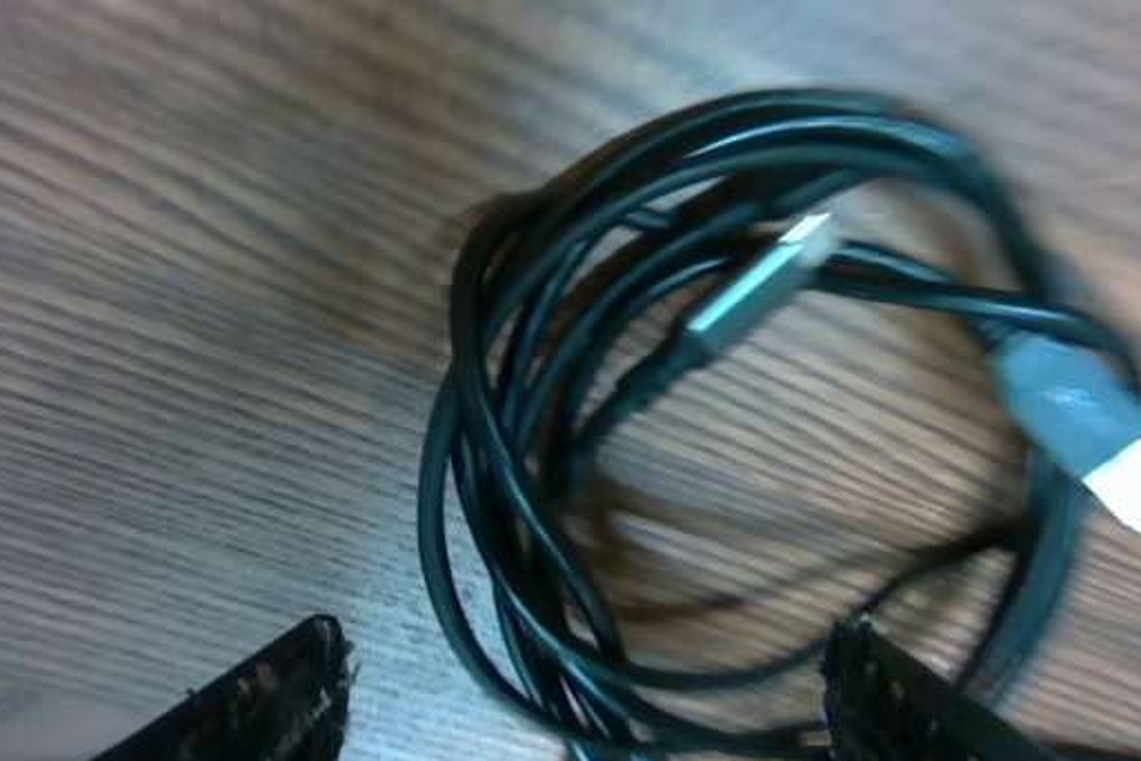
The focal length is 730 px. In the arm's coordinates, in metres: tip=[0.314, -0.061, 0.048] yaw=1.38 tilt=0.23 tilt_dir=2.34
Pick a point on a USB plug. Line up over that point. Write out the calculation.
USB plug: pixel (1079, 414)
Going straight down, the gripper lands at: (565, 542)
Error right in the image ≈ 0.093 m
Error up in the image ≈ 0.022 m
Image right, in the arm's axes = (cos(yaw), sin(yaw)) = (cos(1.38), sin(1.38)) = (0.190, 0.982)
Image up, in the arm's axes = (-sin(yaw), cos(yaw)) = (-0.982, 0.190)
Move = error right × image right + error up × image up = 0.093 × (0.190, 0.982) + 0.022 × (-0.982, 0.190) = (-0.004, 0.096) m
New position = tip + move = (0.314, -0.061) + (-0.004, 0.096) = (0.310, 0.035) m
Distance to move = √((-0.004)² + 0.096²) = 0.096 m
Lined up to begin with (within 0.02 m)? 0.096 ≥ 0.02, so no
